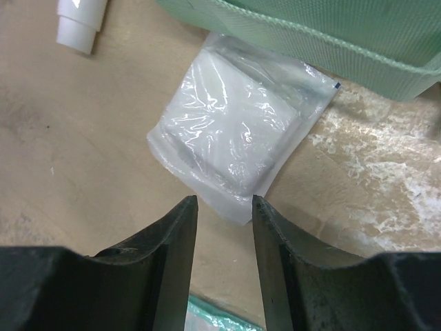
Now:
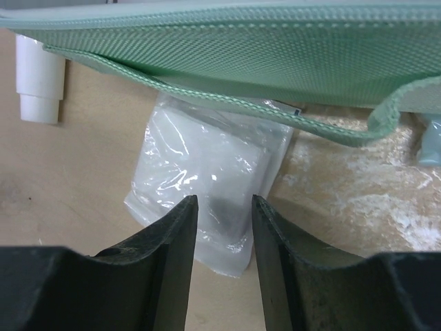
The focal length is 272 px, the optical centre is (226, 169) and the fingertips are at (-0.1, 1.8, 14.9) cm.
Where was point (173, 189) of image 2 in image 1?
[200, 132]
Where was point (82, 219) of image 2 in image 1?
[99, 153]
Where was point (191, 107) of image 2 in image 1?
[240, 56]
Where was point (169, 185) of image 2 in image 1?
[198, 128]
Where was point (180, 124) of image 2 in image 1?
[223, 71]
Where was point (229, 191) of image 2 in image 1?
[255, 144]
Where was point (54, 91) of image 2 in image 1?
[93, 19]
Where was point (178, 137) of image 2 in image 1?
[218, 83]
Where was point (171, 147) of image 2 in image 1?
[208, 92]
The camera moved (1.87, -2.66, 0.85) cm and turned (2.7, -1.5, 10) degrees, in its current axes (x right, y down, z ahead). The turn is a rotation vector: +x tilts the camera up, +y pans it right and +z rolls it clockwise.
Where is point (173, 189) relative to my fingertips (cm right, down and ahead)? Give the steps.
Same point in image 1: (200, 132)
Lens distortion: small
With the camera's turn undone = (200, 132) rotated by (-2.7, 1.5, -10) degrees = (202, 149)
Shift in y = 149 - 189 = -40 px
Pixels from centre = 149 - 169 = -20 px
Depth = (focal length · move down - pixels from centre · move ahead) / shift = (272 · (-2.66) - (-20) · 0.85) / (-40) = (-723.52 - (-17)) / (-40) = -706.52 / (-40) = 17.7 cm
Right of the camera = (x - centre x) · depth / focal length = (173 - 226) · 17.7 / 272 = -3.4 cm
Down from the camera = (y - centre y) · depth / focal length = (189 - 169) · 17.7 / 272 = 1.3 cm
Offset = (right, down, depth) - fingertips = (-3.4, 1.3, 17.7) - (-0.1, 1.8, 14.9) = (-3.3, -0.5, 2.8) cm
Between the fingers? no
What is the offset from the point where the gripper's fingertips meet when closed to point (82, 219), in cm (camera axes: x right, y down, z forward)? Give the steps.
Same point in image 1: (99, 153)
Lens distortion: small
With the camera's turn undone = (99, 153) rotated by (-2.7, 1.5, -10) degrees = (108, 187)
Shift in y = 187 - 219 = -32 px
Pixels from centre = 187 - 169 = 18 px
Depth = (focal length · move down - pixels from centre · move ahead) / shift = (272 · (-2.66) - 18 · 0.85) / (-32) = (-723.52 - 15.3) / (-32) = -738.82 / (-32) = 23.1 cm
Right of the camera = (x - centre x) · depth / focal length = (82 - 226) · 23.1 / 272 = -12.2 cm
Down from the camera = (y - centre y) · depth / focal length = (219 - 169) · 23.1 / 272 = 4.2 cm
Offset = (right, down, depth) - fingertips = (-12.2, 4.2, 23.1) - (-0.1, 1.8, 14.9) = (-12.1, 2.4, 8.2) cm
Between the fingers? no
